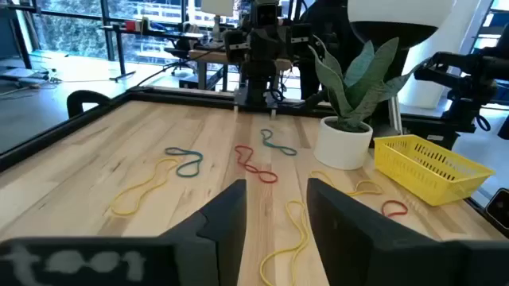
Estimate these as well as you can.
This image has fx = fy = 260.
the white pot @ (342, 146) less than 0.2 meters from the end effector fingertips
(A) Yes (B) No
B
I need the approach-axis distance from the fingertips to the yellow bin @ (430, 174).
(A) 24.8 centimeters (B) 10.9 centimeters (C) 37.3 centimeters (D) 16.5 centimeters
A
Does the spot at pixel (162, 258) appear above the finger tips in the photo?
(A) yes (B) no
B
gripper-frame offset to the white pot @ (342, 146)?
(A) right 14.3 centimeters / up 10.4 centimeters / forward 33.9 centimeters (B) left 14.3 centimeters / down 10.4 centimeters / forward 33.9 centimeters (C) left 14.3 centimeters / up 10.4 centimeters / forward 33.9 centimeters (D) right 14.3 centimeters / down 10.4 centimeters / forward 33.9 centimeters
D
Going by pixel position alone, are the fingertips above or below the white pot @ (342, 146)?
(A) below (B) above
A
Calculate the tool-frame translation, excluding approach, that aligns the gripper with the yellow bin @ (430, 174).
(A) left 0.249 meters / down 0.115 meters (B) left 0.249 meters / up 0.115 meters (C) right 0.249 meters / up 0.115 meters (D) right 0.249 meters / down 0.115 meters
D
